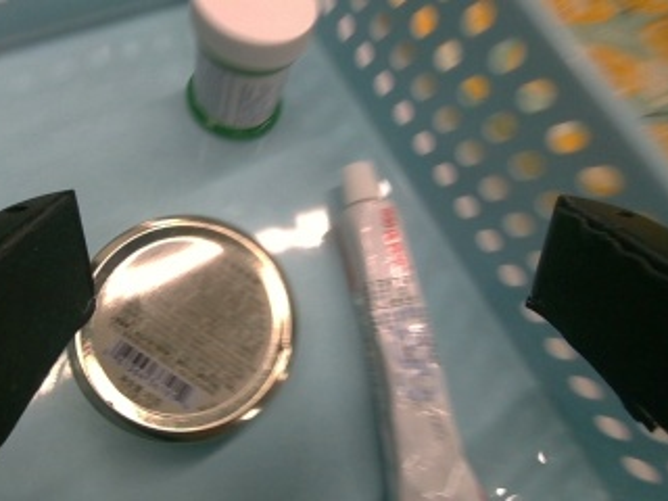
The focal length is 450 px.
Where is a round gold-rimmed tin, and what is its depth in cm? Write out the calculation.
Location: (182, 343)
Edge pixels: (159, 435), (212, 223)
Span in pixels = sqrt((212 - 159)^2 + (435 - 223)^2) = 219 px
True span: about 6.5 cm
Distance = focal length * true span / span in pixels = 450 * 6.5 / 219 = 13.4 cm
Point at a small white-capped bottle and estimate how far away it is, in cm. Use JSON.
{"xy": [253, 32], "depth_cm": 13.6}
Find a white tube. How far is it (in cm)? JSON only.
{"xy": [426, 466], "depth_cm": 14.2}
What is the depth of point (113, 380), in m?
0.13
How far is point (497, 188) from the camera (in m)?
0.15
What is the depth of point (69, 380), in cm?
14.9
